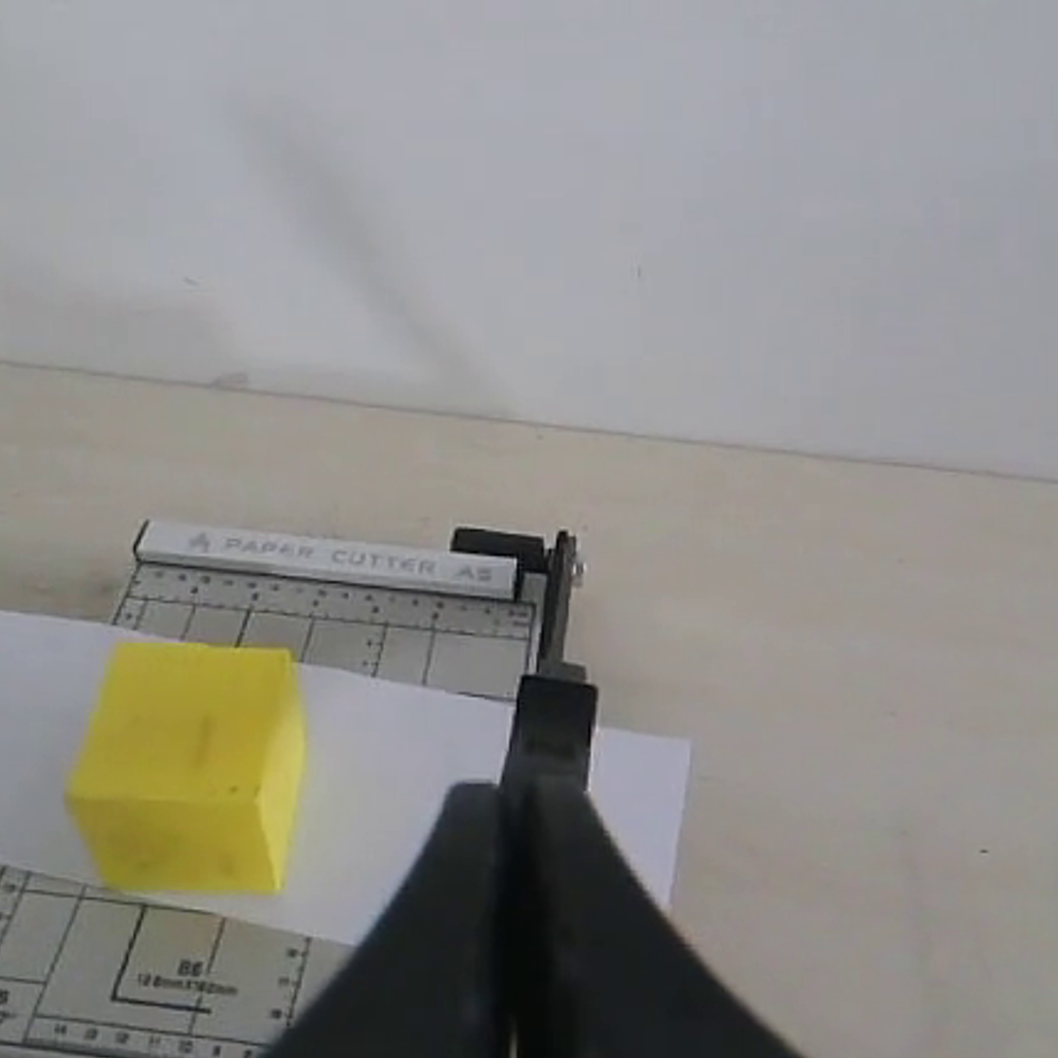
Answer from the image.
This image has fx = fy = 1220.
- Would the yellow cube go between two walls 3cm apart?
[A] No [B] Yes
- A
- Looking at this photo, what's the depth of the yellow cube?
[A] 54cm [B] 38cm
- B
